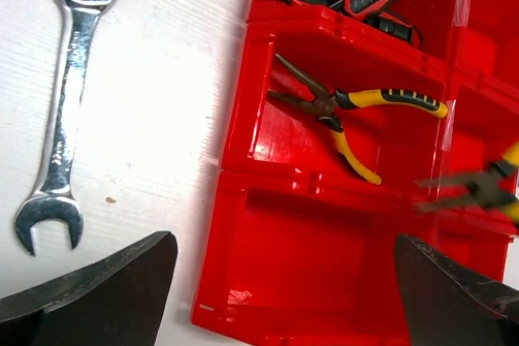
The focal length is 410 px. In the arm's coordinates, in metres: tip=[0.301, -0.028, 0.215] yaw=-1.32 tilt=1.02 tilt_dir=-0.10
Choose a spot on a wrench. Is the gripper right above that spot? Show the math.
Wrench: pixel (84, 2)
Spot straight below the gripper: (171, 226)
Offset right in the picture: about -0.067 m
Offset up in the picture: about 0.164 m
Picture right, in the arm's axes = (cos(yaw), sin(yaw)) = (cos(-1.32), sin(-1.32)) = (0.248, -0.969)
Picture up, in the arm's axes = (-sin(yaw), cos(yaw)) = (0.969, 0.248)
Move = offset right * picture right + offset up * picture up = -0.067 * (0.248, -0.969) + 0.164 * (0.969, 0.248) = (0.142, 0.106) m
Target = tip + move = (0.301, -0.028) + (0.142, 0.106) = (0.443, 0.078) m
Length of the move = sqrt(0.142^2 + 0.106^2) = 0.177 m
Lined up (within 0.02 m)? 0.177 >= 0.02, so no
